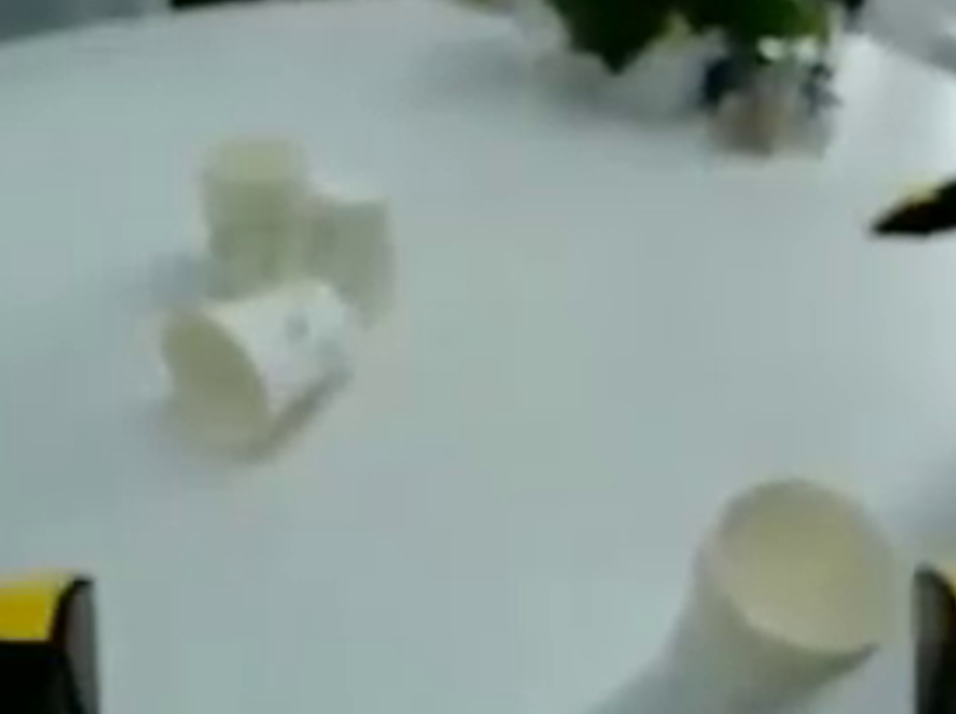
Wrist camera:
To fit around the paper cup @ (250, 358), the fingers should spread 6 cm.
